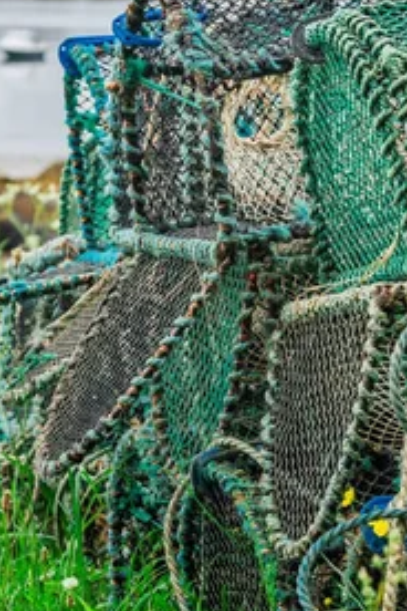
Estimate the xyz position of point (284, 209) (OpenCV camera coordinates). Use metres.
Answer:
(0.19, -0.23, 4.31)

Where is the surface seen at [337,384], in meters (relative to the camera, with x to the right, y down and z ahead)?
(0.29, 0.17, 3.96)

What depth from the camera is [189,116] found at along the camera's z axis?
4.51 metres

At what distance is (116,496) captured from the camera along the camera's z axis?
4482 mm

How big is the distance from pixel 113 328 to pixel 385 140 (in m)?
1.32

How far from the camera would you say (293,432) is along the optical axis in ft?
13.3

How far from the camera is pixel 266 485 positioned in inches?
155

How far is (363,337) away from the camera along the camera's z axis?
391 cm

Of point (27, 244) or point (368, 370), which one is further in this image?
point (27, 244)

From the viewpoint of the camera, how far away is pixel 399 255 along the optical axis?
388 centimetres

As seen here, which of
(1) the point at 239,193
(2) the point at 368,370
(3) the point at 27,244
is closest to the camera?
(2) the point at 368,370

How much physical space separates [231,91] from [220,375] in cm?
87

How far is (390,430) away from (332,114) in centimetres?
71

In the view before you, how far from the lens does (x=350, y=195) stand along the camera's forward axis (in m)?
4.00

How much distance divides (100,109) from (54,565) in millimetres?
1313

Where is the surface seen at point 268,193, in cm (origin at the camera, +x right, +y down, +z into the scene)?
(16, -27, 439)

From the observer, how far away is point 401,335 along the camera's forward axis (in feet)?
11.8

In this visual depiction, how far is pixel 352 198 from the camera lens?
13.1 feet

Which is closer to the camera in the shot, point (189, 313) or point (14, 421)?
point (189, 313)

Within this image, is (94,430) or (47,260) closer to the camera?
(94,430)

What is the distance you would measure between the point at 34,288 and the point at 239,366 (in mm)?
1051

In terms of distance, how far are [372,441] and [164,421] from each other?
76cm

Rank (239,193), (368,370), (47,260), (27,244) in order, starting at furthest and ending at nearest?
(27,244), (47,260), (239,193), (368,370)
